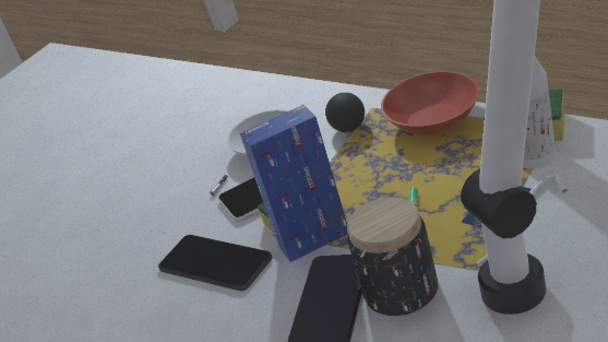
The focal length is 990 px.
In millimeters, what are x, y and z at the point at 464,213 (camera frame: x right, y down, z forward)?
(197, 52, 1213)

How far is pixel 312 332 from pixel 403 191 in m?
0.26

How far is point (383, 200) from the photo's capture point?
1094mm

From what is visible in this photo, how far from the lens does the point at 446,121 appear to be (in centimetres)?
131.9

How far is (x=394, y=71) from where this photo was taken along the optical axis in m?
2.88

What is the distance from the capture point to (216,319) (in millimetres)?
1173

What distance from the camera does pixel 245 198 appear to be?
1344 millimetres

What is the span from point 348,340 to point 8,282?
1.691ft

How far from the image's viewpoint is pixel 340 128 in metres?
1.40

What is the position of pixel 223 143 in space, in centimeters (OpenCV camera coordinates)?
(-12.0, -4.0, 148.9)

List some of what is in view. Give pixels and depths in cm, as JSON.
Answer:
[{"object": "bowl", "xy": [430, 102], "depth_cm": 142.4}, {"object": "ball", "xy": [345, 111], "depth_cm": 139.0}, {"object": "phone", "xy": [326, 305], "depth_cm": 113.1}]

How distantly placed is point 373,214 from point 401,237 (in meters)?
0.05

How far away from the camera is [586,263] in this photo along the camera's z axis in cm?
108.9

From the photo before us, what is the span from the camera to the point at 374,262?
1051mm
